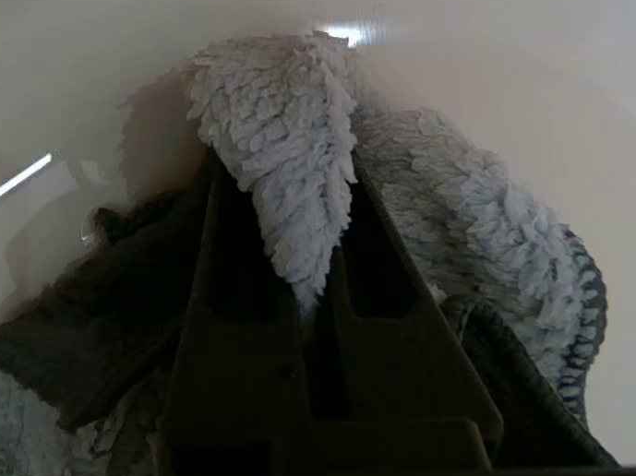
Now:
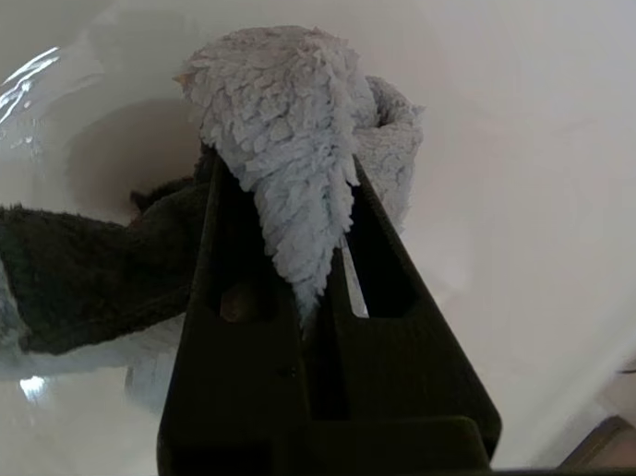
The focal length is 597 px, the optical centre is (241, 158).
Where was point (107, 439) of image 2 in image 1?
out of view
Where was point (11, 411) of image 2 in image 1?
out of view
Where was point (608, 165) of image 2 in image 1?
out of view
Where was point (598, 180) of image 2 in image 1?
out of view
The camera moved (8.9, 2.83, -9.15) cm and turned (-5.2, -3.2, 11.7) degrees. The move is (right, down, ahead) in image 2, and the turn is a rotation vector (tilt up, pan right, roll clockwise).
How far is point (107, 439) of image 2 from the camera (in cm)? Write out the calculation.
Same point in image 1: out of view, so can't triangulate
Estimated depth ~ 21.1 cm
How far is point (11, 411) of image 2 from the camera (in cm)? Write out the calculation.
Same point in image 1: out of view, so can't triangulate
Estimated depth ~ 20.5 cm
